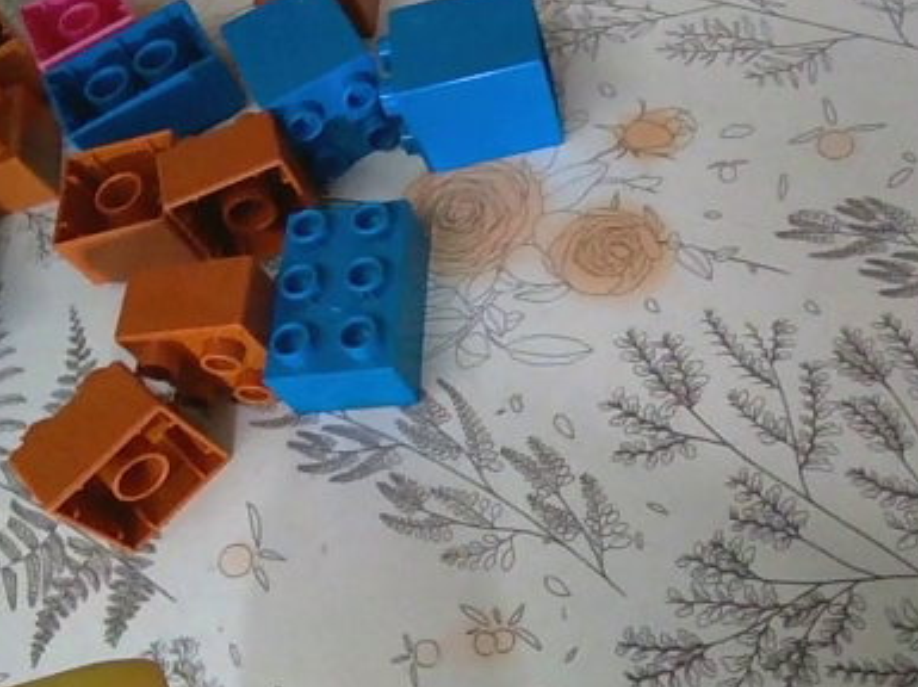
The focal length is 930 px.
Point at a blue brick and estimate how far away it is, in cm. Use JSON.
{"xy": [349, 301], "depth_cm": 21.9}
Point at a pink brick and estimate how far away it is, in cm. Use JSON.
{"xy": [75, 15], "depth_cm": 28.7}
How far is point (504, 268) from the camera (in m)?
0.240
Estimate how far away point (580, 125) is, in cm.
25.7
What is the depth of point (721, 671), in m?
0.185
